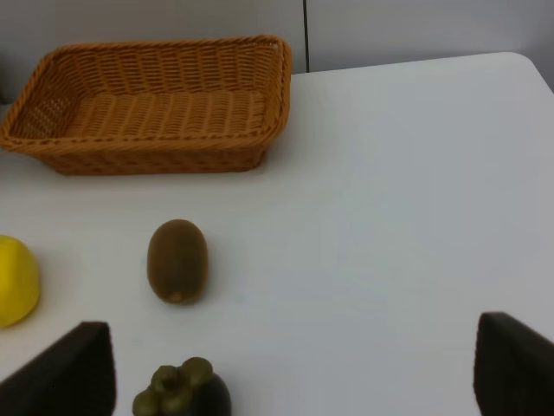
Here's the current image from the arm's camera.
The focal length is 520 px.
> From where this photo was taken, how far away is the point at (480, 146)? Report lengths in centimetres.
55 centimetres, roughly.
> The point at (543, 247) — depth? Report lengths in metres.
I'd say 0.45 metres.
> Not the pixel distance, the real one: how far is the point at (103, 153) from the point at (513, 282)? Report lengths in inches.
roughly 15 inches
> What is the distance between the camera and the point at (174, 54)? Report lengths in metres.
Looks like 0.62 metres.
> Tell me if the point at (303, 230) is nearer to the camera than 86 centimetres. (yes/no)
Yes.
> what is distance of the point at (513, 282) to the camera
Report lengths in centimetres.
It's 43 centimetres away.
